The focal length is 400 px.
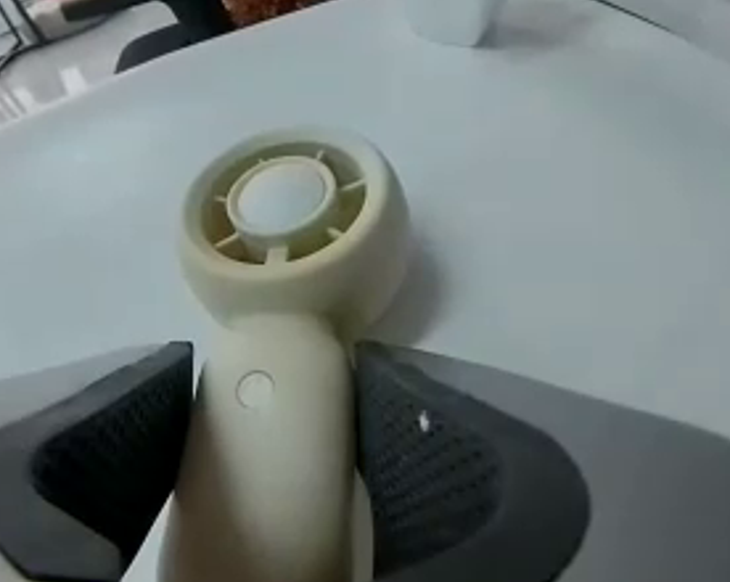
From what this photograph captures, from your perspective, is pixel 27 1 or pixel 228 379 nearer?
pixel 228 379

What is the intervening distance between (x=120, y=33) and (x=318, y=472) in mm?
2810

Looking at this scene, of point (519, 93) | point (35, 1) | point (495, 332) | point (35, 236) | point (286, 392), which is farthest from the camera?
point (35, 1)

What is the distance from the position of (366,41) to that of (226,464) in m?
0.25

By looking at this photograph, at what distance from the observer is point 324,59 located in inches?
8.86

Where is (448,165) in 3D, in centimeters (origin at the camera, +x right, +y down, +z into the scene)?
(3.9, -5.5, 17.7)

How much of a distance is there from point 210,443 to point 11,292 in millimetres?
137

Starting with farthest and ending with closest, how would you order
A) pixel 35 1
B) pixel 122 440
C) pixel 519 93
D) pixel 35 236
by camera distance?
pixel 35 1 > pixel 519 93 > pixel 35 236 > pixel 122 440

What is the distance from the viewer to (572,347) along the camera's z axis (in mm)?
135

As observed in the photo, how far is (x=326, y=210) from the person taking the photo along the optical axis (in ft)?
0.36

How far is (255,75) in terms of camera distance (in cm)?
21.9

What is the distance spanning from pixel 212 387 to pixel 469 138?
15.7cm

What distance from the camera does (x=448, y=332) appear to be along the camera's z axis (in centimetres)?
14.0

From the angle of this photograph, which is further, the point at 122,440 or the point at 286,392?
the point at 286,392

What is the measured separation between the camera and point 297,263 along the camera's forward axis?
10.5cm

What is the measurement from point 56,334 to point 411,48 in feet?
0.83

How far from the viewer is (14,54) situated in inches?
69.30

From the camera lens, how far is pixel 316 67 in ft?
0.72

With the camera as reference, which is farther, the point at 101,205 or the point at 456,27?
the point at 456,27

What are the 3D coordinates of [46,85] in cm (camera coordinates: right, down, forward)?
(-177.0, -103.8, 155.5)

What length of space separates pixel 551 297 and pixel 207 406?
0.12 m

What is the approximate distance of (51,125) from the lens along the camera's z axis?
0.664 ft

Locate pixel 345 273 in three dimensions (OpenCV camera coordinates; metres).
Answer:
(-0.005, -0.004, 0.108)
